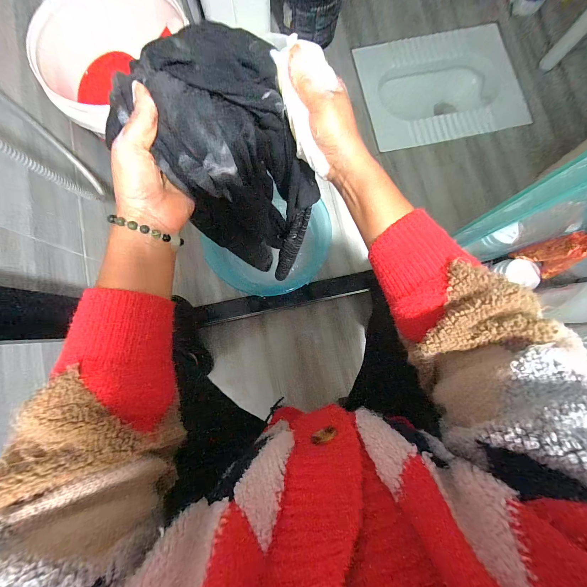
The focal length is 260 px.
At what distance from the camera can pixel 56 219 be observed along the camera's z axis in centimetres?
49.3

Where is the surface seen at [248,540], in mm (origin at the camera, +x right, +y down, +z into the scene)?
(-29, 156, 165)

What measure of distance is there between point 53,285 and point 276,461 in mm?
502

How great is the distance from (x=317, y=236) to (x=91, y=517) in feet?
2.182

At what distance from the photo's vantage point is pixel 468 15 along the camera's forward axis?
98.1 centimetres

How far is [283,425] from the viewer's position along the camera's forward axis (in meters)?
0.300

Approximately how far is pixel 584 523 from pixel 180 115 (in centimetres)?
37.6

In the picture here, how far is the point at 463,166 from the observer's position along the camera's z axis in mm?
853

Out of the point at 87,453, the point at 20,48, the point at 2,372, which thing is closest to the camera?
the point at 87,453

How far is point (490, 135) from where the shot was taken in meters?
0.914

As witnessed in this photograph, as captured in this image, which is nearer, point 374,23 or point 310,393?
point 310,393

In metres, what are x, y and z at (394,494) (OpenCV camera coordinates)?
(0.070, 0.140, 0.182)

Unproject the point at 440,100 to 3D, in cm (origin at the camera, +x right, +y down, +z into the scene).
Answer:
(58.5, -76.8, 104.0)

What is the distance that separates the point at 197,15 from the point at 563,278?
54.26 inches

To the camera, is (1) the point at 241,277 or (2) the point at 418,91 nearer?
(1) the point at 241,277

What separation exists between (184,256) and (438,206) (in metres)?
0.819

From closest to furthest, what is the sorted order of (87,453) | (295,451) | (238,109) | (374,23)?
(87,453)
(295,451)
(238,109)
(374,23)

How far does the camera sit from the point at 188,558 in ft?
0.546

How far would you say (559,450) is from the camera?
143 millimetres

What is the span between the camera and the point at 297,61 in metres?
0.247

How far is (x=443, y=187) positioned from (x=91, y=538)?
1.063 meters

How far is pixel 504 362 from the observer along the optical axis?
196mm

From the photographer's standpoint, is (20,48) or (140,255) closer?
(140,255)
